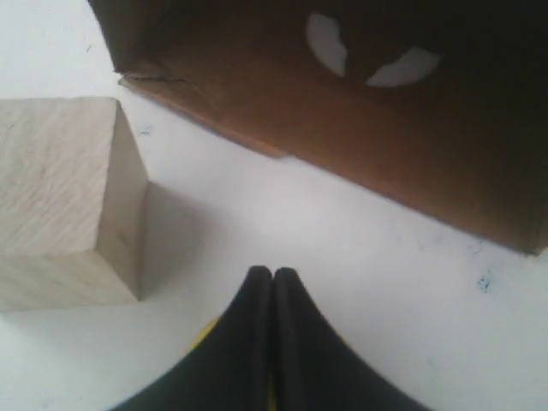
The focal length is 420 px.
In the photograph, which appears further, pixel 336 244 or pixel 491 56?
pixel 491 56

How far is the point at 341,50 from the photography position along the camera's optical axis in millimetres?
261

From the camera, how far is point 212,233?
0.653 feet

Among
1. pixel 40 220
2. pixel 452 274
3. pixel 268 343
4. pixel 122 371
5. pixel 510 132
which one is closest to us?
pixel 268 343

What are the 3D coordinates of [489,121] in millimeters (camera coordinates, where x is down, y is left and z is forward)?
(-38, -122, 239)

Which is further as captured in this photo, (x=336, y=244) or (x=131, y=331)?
(x=336, y=244)

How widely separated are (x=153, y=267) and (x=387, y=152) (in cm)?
13.1

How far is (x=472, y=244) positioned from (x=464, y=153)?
0.051 m

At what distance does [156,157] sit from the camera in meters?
0.218

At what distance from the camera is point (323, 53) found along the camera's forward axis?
0.850 ft

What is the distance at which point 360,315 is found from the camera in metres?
0.185

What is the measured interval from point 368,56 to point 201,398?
239 mm

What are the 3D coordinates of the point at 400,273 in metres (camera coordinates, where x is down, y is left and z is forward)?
(0.039, -0.059, 0.196)

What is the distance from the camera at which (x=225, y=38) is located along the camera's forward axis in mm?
259

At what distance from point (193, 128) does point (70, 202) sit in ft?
0.333

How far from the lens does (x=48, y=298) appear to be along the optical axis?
0.163 meters

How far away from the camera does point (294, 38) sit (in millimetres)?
264

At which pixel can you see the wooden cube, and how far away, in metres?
(59, 197), 0.137 metres
